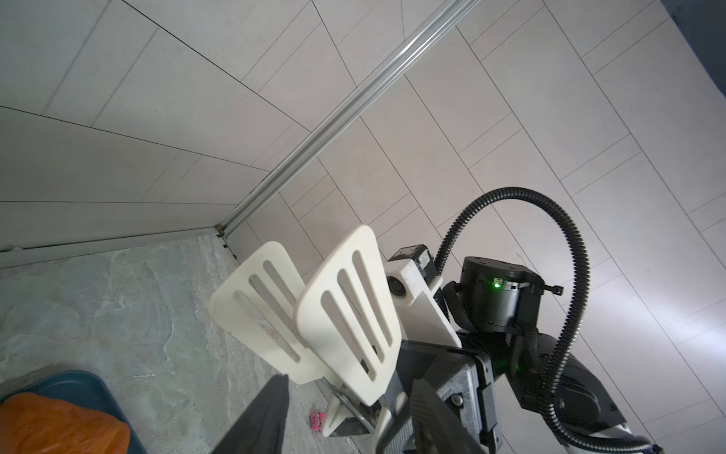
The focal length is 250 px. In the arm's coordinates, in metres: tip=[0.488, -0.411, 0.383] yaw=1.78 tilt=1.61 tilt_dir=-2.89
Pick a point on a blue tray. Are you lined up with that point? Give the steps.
Blue tray: at (76, 386)
Spot straight below the gripper: below the image
Offset right in the image: about -0.072 m
Offset up in the image: about 0.145 m
Image right, in the arm's axes = (cos(yaw), sin(yaw)) = (cos(1.78), sin(1.78)) = (-0.208, 0.978)
Image up, in the arm's axes = (-sin(yaw), cos(yaw)) = (-0.978, -0.208)
Move = offset right * image right + offset up * image up = -0.072 * (-0.208, 0.978) + 0.145 * (-0.978, -0.208) = (-0.127, -0.101) m
Goal = tip + move = (0.488, -0.411) + (-0.127, -0.101) = (0.361, -0.512) m
Distance to move = sqrt((-0.127)^2 + (-0.101)^2) = 0.162 m
Lined up (within 0.02 m)? 0.162 >= 0.02, so no
